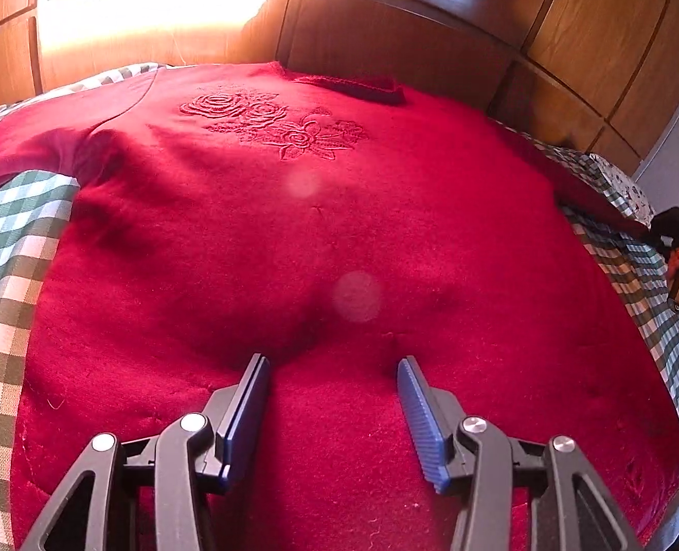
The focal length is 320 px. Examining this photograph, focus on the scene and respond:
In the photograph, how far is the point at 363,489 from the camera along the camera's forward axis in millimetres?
88

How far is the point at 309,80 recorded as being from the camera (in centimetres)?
25.7

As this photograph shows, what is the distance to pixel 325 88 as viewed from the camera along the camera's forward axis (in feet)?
0.840

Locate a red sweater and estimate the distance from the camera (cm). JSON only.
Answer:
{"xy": [311, 252], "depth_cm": 14.3}

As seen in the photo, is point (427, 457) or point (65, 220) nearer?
point (427, 457)

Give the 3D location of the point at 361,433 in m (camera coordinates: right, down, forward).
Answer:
(0.008, 0.055, 0.101)

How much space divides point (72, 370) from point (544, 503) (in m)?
0.163

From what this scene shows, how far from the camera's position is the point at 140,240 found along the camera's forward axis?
0.125 m

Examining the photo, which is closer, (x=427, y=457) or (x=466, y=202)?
(x=427, y=457)

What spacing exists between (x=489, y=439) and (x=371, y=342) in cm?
6.6

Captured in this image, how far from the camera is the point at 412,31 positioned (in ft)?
1.170

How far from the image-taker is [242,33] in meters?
0.325

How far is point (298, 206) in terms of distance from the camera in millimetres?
157

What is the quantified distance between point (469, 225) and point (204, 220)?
0.490ft

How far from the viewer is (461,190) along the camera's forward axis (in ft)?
0.661

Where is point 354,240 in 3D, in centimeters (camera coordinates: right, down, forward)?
(0.7, -1.7, 15.3)

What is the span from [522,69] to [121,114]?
0.605 metres
